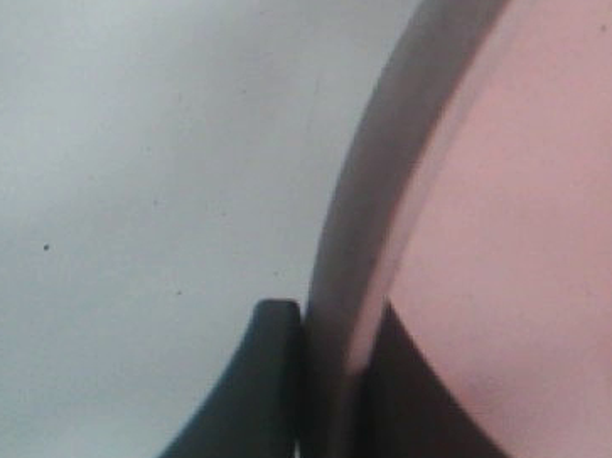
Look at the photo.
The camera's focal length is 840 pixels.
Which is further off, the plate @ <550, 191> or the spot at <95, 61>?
It's the spot at <95, 61>.
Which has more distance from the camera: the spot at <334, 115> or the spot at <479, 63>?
It would be the spot at <334, 115>.
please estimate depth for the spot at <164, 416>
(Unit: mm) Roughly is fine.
Estimated at 252 millimeters.
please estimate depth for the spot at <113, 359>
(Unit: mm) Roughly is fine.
Maybe 236 millimeters.
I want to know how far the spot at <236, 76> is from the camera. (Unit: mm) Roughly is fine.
Somewhere near 222 millimeters.
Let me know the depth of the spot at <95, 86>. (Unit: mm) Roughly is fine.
Close to 203 millimeters.
